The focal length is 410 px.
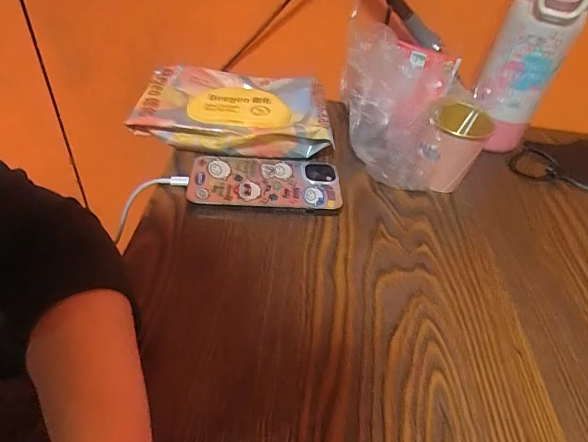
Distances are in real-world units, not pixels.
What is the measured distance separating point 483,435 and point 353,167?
0.952ft

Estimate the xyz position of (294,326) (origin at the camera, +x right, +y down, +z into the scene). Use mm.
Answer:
(1, 79, 310)

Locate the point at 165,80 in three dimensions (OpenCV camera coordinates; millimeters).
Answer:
(-149, -162, 479)

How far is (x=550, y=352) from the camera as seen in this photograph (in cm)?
31.1

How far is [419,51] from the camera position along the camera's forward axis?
0.47m

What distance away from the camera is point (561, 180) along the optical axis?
1.499ft

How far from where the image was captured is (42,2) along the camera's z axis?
0.51 meters

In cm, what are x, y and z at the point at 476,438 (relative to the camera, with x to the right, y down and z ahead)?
(11.5, 13.6, 26.0)

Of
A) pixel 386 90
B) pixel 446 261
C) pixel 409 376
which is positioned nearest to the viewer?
pixel 409 376

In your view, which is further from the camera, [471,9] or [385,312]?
[471,9]

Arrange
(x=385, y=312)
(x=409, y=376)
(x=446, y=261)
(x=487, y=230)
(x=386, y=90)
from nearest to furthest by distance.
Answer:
(x=409, y=376) → (x=385, y=312) → (x=446, y=261) → (x=487, y=230) → (x=386, y=90)

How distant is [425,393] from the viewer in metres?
0.28

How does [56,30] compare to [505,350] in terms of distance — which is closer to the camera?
[505,350]

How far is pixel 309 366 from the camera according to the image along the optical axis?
0.941ft

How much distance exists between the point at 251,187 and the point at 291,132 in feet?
0.26

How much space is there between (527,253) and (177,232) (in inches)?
12.57

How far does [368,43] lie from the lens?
1.380 feet

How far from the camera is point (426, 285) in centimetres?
34.6

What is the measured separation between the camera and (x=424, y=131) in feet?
1.33

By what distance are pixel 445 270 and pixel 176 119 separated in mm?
304

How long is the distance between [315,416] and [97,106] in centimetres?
53.1

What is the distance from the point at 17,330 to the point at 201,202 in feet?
1.07
